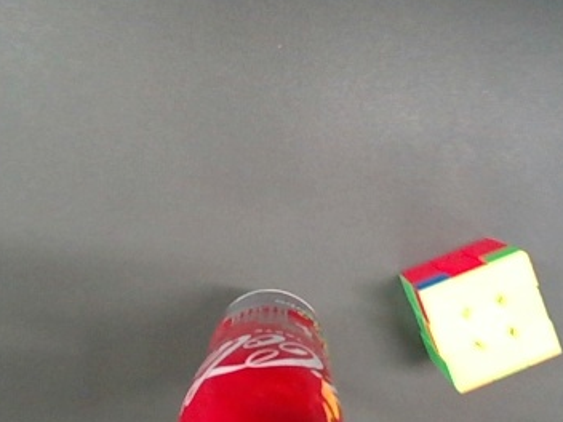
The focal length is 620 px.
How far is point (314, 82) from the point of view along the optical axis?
1.137ft

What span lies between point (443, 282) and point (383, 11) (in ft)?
0.493

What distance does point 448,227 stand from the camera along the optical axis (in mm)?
354

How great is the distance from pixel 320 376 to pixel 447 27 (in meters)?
0.230

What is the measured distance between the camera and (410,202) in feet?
1.155

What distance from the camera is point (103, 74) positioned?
1.129 feet

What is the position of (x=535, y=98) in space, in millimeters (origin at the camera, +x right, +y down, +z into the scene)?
(141, -62, 349)

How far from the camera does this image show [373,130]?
34.9cm

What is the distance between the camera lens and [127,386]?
0.357 metres

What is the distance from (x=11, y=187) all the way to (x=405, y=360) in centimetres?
24.7

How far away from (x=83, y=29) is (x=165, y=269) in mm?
137

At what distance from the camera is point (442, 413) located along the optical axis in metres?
0.362

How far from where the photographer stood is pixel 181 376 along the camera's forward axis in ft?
1.173

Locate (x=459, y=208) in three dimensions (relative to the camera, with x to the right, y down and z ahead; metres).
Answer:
(0.102, -0.001, 0.353)

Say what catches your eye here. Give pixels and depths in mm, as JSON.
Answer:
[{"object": "coke bottle", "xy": [256, 421], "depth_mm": 155}, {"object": "colour cube", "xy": [480, 315], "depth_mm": 302}]
